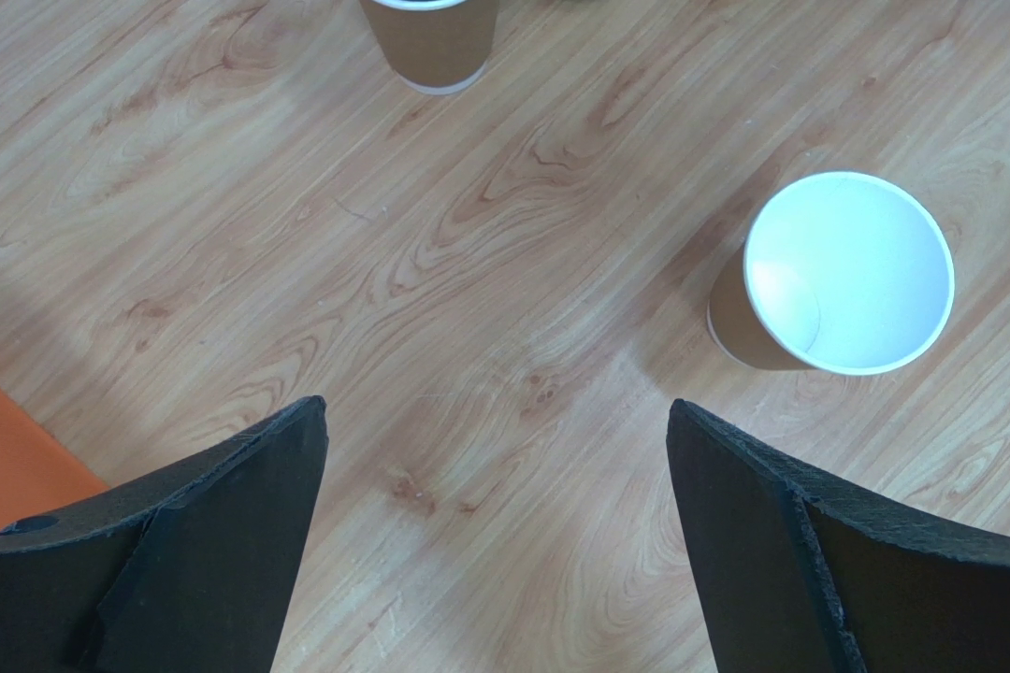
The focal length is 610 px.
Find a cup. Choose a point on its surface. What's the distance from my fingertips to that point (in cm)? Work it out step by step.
Where the fingertips would meet: pixel (496, 420), depth ~ 14.9 cm
Cup: pixel (435, 34), depth ~ 30.6 cm
Forward = object depth - fingertip depth = 30.6 - 14.9 = 15.7 cm
Right of the fingertips ~ -3.2 cm
Down from the fingertips ~ -17.5 cm
Total distance = sqrt(forward**2 + right**2 + down**2) = sqrt(15.7**2 + (-3.2)**2 + (-17.5)**2) = 23.7 cm
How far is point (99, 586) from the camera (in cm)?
6.5
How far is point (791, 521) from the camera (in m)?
0.086
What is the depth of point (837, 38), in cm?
37.5
